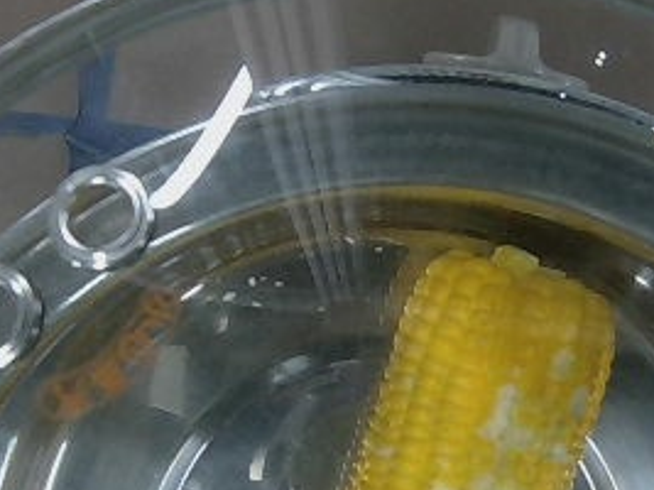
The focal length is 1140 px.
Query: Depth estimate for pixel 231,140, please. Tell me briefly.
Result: About 20.4 centimetres.
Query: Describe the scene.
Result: A yellow ear of corn sits in a round, shiny vessel that looks like a glass or metal pot. A blurry orange shape and some pale reflections appear to its left, and something blue shows outside the rim at the upper left.
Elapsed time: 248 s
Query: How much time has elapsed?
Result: The elapsed time is 248 seconds.
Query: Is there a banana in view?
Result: No, there isn't.
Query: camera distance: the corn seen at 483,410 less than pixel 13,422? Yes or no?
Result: No.
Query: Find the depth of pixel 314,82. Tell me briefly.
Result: Around 20.3 centimetres.
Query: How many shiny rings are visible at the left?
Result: There are two, one of them cut off by the photo's edge.
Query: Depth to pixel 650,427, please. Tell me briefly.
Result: About 28.2 centimetres from the camera.
